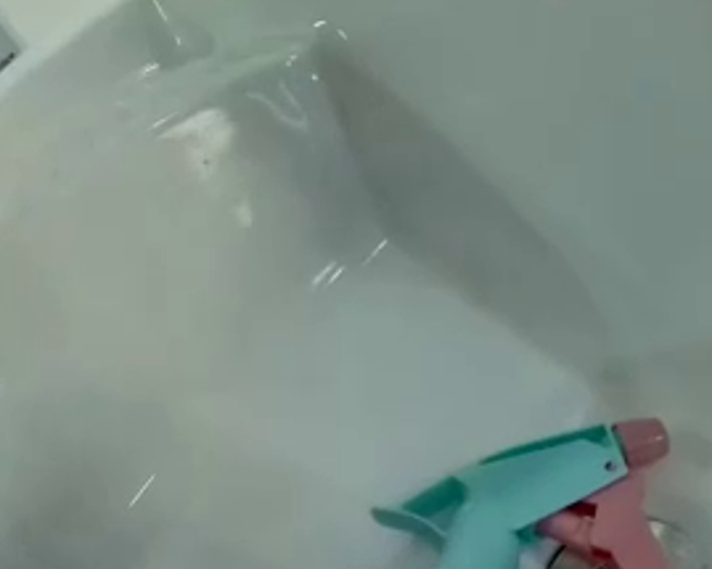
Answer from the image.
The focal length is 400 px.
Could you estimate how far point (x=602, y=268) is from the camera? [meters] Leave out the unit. 0.109
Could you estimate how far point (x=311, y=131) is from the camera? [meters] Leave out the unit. 0.162
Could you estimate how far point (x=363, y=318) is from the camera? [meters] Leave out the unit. 0.160
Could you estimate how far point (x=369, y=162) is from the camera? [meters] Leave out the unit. 0.168
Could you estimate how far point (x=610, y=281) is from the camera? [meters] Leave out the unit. 0.108
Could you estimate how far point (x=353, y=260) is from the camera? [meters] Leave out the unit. 0.174
